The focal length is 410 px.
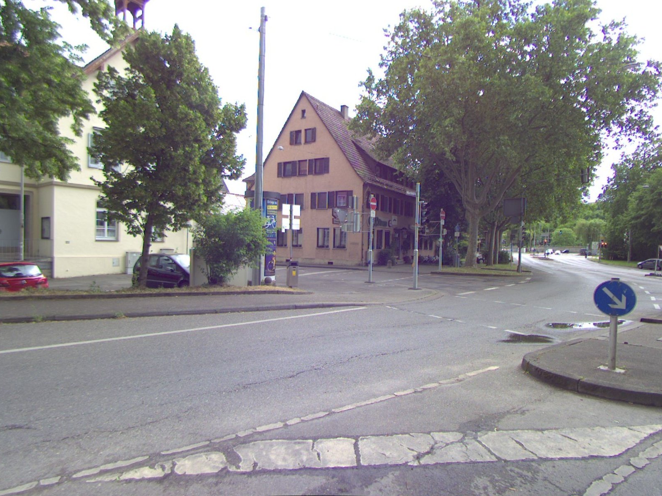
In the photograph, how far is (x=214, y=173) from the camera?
13205 mm

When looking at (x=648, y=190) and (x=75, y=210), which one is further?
(x=648, y=190)

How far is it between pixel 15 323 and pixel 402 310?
7866mm

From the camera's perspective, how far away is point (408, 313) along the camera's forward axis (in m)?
9.53

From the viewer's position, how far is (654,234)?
61353 millimetres

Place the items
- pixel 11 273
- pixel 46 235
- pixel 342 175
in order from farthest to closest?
pixel 342 175 > pixel 46 235 > pixel 11 273

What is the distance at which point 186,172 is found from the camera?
10.3 meters

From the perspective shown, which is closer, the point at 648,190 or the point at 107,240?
the point at 107,240

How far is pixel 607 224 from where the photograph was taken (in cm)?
7447

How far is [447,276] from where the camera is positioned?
2242cm

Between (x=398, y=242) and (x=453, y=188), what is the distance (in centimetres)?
732

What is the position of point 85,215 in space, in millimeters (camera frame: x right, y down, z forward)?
(-12932, -1628, 21042)

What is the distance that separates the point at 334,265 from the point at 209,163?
19.7m

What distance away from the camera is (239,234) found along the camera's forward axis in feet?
38.3

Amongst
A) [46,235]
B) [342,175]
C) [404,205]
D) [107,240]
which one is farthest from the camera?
[404,205]

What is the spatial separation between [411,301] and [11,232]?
21.7 metres

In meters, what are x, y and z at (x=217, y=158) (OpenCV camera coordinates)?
(-3.32, -2.53, 11.87)

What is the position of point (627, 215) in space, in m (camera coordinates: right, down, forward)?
(44.83, -4.70, 63.25)

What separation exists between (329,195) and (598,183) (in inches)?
2767

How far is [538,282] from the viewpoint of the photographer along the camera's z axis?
1975 centimetres

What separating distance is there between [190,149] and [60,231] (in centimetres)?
1479

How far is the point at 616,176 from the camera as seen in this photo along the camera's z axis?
7483cm

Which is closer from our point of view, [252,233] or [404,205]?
[252,233]
